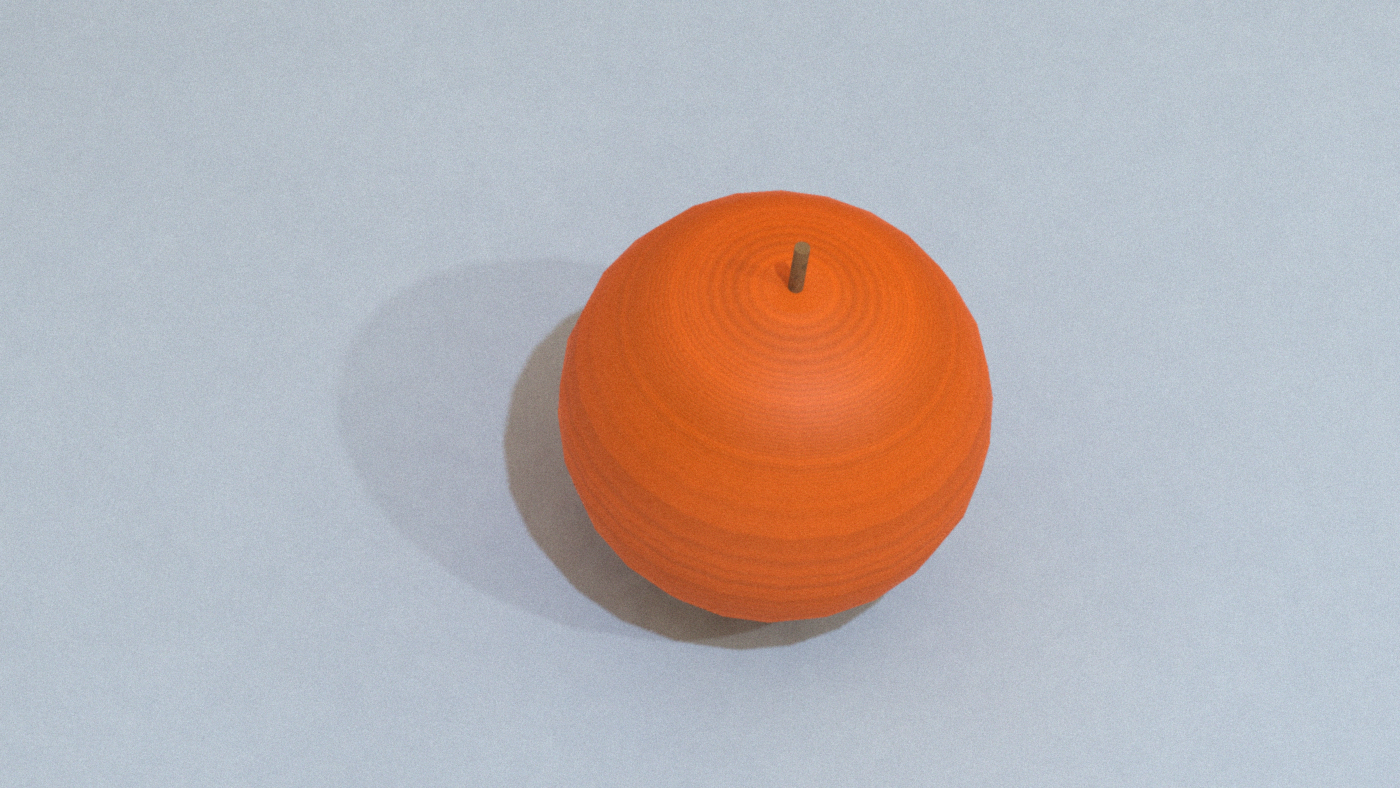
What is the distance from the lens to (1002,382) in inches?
21.36

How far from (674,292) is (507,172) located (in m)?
0.101

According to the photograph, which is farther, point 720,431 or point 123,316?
point 123,316

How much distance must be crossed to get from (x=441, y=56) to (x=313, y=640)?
0.436 feet

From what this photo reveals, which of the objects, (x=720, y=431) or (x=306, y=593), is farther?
(x=306, y=593)

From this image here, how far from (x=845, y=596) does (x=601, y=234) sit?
107 millimetres

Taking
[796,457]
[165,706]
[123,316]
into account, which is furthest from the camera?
[123,316]

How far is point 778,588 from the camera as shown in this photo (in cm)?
47.3

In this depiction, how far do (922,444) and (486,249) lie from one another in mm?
118

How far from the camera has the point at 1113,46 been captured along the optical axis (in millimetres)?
592

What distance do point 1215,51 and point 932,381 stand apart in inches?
6.15

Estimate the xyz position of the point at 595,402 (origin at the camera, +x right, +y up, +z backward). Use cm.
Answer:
(-1.7, -0.1, -47.4)

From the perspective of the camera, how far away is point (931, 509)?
47.4 cm

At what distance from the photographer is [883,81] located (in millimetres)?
582

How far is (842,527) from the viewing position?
0.465 m

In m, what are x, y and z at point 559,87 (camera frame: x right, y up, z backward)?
(-0.027, 0.060, -0.575)

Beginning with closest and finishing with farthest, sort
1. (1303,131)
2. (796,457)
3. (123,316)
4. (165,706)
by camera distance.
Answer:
1. (796,457)
2. (165,706)
3. (123,316)
4. (1303,131)

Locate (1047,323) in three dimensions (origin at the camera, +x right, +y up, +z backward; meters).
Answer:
(0.065, 0.013, -0.551)

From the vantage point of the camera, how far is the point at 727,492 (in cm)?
46.2

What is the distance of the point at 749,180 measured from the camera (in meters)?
0.565

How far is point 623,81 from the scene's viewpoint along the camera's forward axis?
57.7 cm

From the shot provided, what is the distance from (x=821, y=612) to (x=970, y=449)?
0.120 ft

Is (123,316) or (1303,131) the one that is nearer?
(123,316)
